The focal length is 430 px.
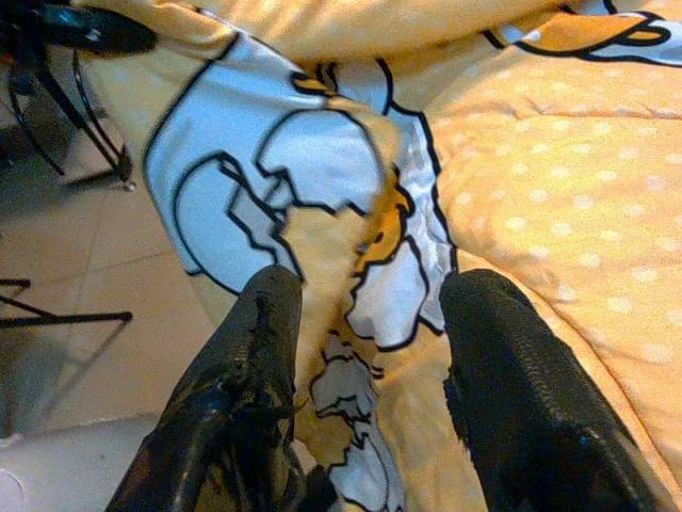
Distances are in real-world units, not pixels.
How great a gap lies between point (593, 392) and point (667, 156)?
0.284 meters

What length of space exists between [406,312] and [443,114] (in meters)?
0.179

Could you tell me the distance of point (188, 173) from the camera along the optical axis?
0.347m

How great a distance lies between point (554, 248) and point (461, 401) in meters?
0.212

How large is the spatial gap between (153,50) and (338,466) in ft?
1.437

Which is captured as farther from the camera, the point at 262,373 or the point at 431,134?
the point at 431,134

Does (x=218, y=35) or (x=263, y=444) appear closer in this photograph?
(x=263, y=444)

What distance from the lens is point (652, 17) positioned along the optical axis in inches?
13.18

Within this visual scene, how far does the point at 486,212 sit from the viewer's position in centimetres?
30.9

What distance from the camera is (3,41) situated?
285 millimetres

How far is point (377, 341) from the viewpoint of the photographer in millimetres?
362

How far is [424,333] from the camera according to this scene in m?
0.317

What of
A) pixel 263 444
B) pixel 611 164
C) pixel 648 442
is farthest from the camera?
pixel 611 164

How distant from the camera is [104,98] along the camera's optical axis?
0.327m

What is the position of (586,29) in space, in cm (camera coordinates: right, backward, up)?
(20.3, -35.0, 18.2)

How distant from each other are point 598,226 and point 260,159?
24.3cm

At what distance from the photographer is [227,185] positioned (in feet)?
1.142

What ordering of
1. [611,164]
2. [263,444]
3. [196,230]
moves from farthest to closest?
[196,230]
[611,164]
[263,444]

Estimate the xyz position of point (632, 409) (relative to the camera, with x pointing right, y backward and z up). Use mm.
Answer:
(142, -206, -77)

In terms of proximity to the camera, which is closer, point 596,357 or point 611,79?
point 596,357

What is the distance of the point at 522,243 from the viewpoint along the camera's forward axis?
0.277m

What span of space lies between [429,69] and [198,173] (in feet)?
0.772

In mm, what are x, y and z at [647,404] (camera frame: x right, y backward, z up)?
(146, -202, -73)
